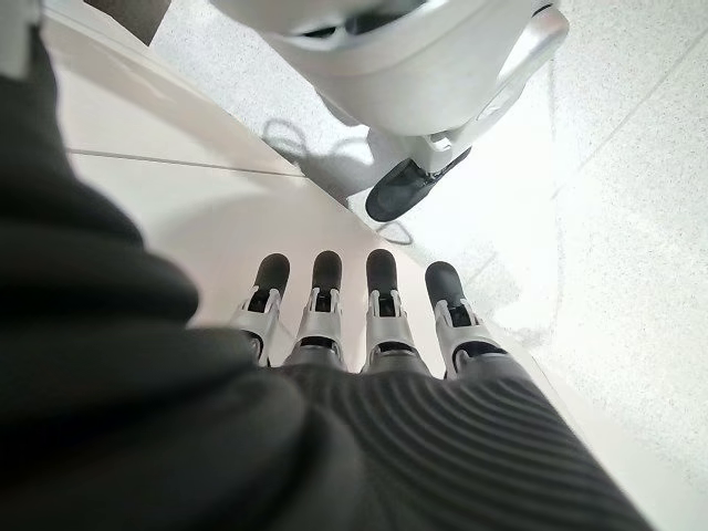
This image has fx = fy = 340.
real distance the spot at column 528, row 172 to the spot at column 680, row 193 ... 17.9 centimeters.
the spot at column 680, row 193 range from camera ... 45.5 centimeters.
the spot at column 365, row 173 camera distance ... 53.5 centimeters.
